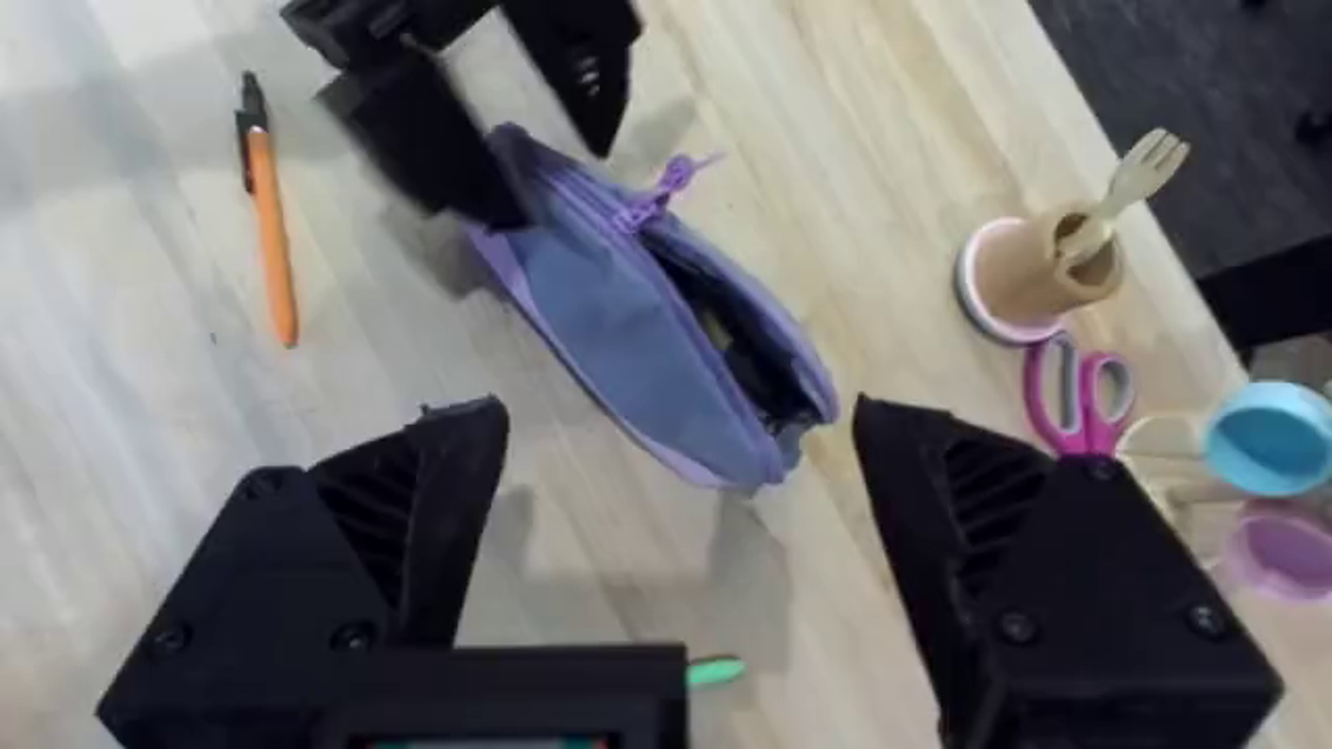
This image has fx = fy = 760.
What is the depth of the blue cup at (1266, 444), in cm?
40.3
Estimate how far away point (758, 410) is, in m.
0.389
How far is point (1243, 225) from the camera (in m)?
1.634
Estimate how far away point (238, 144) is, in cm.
39.4
